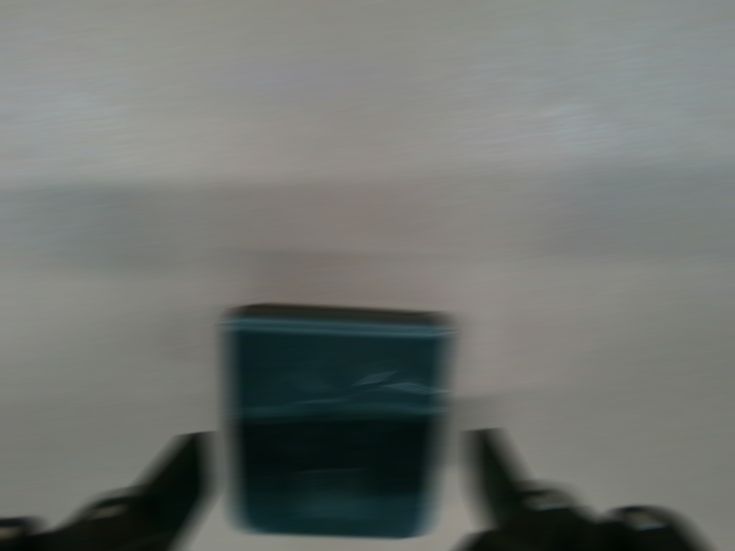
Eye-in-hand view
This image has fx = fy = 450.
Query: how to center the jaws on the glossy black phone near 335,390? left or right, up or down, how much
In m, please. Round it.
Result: Left by 0.00 m / up by 0.03 m
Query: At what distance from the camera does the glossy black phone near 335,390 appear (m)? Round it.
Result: 0.14 m
